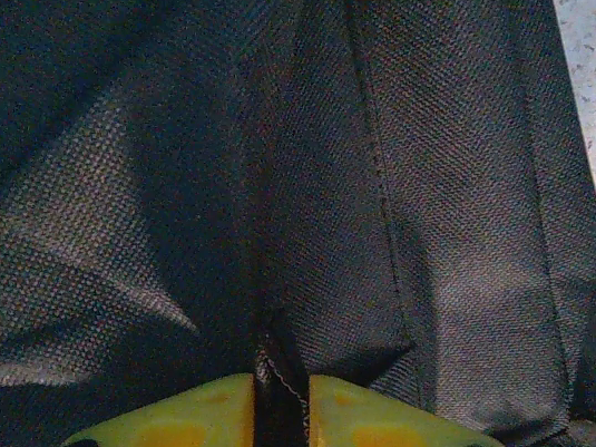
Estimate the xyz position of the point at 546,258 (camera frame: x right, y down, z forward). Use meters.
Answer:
(0.066, 0.009, 0.119)

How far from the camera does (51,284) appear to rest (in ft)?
0.265

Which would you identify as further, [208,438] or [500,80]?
[500,80]

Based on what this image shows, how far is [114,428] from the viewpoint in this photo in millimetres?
65

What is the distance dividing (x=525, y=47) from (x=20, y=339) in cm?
13.2

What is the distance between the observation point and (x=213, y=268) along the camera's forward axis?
0.091 m

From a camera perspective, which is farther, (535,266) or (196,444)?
(535,266)

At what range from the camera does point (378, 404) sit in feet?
0.248

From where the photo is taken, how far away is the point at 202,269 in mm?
90

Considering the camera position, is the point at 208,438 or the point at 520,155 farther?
the point at 520,155

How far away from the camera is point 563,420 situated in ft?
0.421

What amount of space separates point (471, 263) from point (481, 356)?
0.030 metres

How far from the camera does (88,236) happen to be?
0.081 meters

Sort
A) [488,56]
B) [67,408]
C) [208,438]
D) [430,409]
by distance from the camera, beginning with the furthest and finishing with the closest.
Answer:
1. [430,409]
2. [488,56]
3. [67,408]
4. [208,438]

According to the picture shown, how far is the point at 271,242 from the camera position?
0.327 feet

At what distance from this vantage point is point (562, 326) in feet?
0.403

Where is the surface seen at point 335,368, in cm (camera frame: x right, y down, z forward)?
(1.0, 3.7, 11.0)

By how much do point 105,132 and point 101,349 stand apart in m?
0.043

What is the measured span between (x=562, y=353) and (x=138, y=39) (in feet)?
0.439

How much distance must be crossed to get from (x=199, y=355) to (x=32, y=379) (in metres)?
0.033

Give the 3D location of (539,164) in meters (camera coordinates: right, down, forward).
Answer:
(0.062, -0.015, 0.115)

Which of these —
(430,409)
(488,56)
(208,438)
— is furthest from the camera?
(430,409)

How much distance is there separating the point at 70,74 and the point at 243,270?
52 mm
